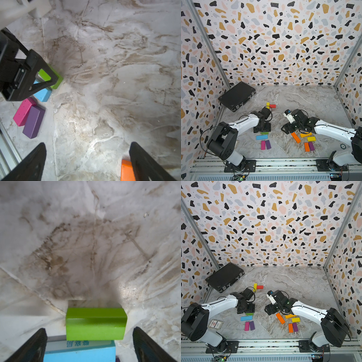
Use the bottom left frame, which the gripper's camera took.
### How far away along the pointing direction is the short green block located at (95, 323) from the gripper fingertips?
0.006 m

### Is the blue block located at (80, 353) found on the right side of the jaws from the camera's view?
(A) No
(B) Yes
(A)

